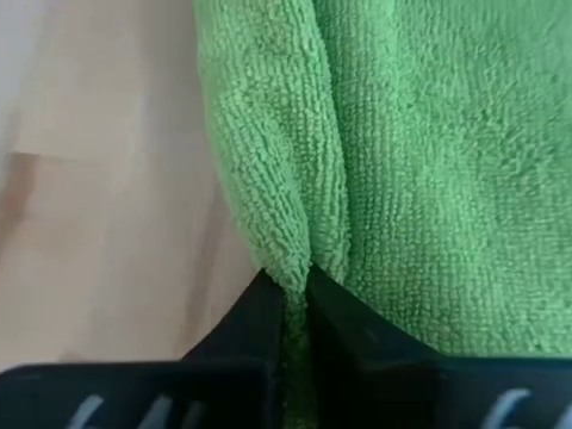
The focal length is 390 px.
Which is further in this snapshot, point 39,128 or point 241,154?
point 39,128

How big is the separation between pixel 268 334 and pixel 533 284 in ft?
0.240

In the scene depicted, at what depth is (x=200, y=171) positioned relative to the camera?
11.6 cm

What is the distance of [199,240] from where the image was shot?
113 millimetres

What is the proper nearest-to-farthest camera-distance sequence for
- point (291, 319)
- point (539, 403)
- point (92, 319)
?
point (539, 403)
point (291, 319)
point (92, 319)

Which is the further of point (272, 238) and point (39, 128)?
point (39, 128)

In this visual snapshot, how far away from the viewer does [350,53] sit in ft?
0.379

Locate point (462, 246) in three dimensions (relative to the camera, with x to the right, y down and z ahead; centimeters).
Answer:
(4.5, 0.8, 10.3)

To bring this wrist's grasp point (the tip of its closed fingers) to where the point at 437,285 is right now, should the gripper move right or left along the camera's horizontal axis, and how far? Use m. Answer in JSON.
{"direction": "right", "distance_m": 0.037}

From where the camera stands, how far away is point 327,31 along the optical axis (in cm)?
11.8

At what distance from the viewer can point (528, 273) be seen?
0.333ft

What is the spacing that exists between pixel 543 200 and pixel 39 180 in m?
0.150

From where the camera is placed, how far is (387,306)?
10.3cm

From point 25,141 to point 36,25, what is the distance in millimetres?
44

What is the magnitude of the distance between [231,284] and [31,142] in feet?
0.281

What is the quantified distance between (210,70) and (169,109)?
0.021m

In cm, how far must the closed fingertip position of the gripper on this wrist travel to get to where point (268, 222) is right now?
2.3

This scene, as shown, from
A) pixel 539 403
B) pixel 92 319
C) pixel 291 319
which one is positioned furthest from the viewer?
pixel 92 319

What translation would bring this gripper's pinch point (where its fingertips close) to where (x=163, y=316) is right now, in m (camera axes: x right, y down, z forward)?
(-0.037, 0.011, 0.001)

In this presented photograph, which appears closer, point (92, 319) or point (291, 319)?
point (291, 319)

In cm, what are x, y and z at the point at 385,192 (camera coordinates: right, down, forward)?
(2.7, -0.6, 10.7)

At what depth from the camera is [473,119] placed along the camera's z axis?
112 mm

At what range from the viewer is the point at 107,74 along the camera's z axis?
126 mm

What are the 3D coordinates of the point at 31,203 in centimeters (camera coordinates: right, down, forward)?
(-8.5, -0.4, 12.1)

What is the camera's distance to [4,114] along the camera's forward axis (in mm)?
128
